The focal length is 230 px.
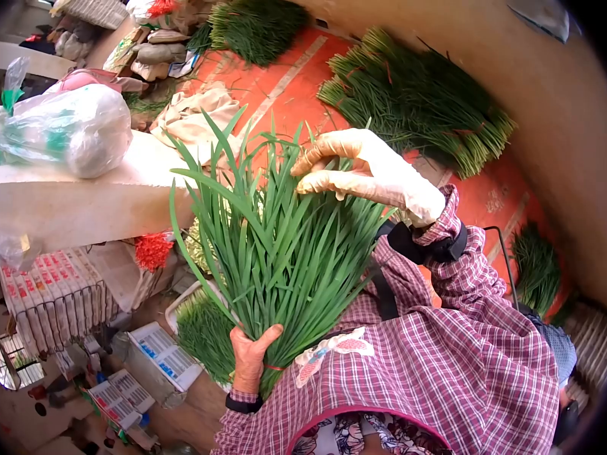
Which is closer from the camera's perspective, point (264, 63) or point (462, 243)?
point (462, 243)

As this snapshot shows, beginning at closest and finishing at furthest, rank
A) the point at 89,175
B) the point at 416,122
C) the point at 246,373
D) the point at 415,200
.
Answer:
1. the point at 415,200
2. the point at 246,373
3. the point at 89,175
4. the point at 416,122

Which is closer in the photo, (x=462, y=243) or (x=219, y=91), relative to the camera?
(x=462, y=243)

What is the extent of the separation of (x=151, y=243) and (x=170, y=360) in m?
1.15

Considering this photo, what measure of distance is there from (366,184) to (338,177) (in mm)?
28

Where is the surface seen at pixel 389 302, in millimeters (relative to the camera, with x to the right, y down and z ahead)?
(168, 143, 412)

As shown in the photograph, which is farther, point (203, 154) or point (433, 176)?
point (203, 154)

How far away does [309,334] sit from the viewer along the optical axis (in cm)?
35.6

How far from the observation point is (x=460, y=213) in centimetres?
112.8

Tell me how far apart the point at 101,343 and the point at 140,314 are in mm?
602

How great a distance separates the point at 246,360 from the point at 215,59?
1.83 metres

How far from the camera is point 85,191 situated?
47.6 centimetres

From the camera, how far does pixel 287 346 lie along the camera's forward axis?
350 millimetres

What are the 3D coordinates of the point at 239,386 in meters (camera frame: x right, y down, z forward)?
(-0.101, 0.264, 0.310)

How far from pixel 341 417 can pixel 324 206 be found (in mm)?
242

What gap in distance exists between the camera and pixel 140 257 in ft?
2.67

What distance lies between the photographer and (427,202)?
8.25 inches

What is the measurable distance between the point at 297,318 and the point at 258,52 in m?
1.52

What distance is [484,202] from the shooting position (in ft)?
3.57

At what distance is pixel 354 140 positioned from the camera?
21.3 cm

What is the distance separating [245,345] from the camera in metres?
0.34

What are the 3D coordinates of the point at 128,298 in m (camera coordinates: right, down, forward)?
(-1.115, 0.463, 1.130)

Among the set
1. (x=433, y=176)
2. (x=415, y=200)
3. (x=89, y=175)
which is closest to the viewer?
(x=415, y=200)
